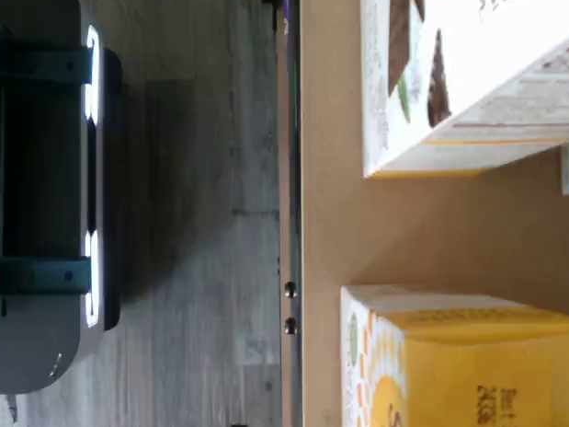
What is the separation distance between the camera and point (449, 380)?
0.12 metres

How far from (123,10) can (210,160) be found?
307 millimetres

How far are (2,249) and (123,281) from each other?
1.216 ft

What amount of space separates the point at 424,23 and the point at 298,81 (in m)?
0.13

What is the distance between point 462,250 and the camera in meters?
0.26

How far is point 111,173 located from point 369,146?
67.2 centimetres

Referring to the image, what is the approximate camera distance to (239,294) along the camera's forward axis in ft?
3.21

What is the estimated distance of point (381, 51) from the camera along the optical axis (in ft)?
0.67

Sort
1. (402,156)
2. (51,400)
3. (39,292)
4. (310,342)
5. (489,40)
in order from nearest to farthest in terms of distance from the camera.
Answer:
(489,40) < (402,156) < (310,342) < (39,292) < (51,400)

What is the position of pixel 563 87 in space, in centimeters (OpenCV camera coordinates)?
(5.4, -2.4, 10.8)

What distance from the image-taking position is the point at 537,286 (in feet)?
0.85

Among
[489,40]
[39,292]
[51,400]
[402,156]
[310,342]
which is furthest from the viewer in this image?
[51,400]

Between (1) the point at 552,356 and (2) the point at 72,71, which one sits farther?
(2) the point at 72,71

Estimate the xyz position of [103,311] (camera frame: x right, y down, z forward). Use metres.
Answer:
(-0.244, 0.132, 0.752)

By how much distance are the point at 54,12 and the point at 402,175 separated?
556 millimetres

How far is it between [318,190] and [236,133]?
0.75 meters

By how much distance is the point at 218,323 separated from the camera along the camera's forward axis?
0.97m

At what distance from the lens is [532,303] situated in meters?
0.26

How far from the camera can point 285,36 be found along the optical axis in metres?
0.92

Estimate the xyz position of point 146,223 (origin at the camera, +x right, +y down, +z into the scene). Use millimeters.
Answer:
(-243, 17, 981)

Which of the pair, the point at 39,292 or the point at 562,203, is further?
the point at 39,292

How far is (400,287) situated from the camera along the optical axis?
0.775ft
